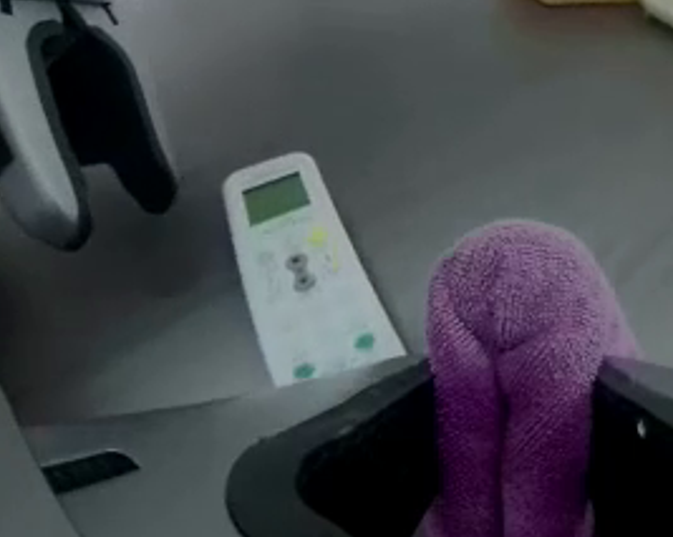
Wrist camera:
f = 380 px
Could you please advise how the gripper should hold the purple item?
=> Please keep a steady grip on the soft, folded fabric so that it does not slip out.
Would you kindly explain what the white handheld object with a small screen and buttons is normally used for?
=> It looks like a remote control, which is normally used to operate an appliance from a distance.
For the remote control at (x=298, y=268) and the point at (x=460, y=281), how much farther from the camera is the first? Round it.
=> 8cm.
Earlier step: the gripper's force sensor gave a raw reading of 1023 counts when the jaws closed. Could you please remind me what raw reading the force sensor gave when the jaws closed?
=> The force sensor gave a raw reading of 1023 counts.
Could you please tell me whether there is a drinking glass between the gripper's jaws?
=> No, there is no drinking glass between the gripper's jaws.
